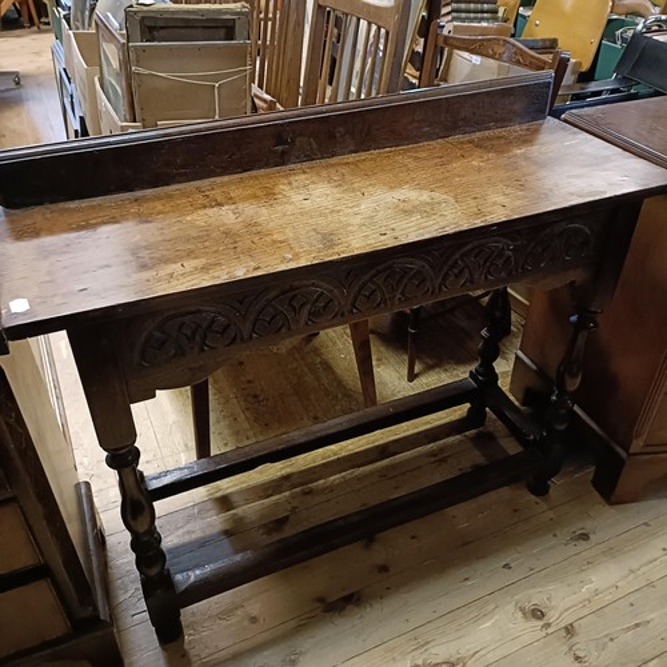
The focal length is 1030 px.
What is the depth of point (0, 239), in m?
1.82
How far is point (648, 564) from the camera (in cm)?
240.4
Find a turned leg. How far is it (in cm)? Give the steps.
Location: (130, 474)
Edge pixels: (87, 330), (172, 639)
Apparent size = √((172 - 87)² + (639 - 330)²) = 320 px
Real size ≈ 60.0 cm
Depth = focal length × real size / apparent size = 1030 × 60.0 / 320 = 193.1 cm
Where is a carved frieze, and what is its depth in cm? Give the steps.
Location: (364, 290)
Edge pixels: (140, 346), (596, 234)
Apparent size = √((596 - 140)² + (346 - 234)²) = 470 px
Real size ≈ 86.7 cm
Depth = focal length × real size / apparent size = 1030 × 86.7 / 470 = 190.0 cm
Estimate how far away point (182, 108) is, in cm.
274.8
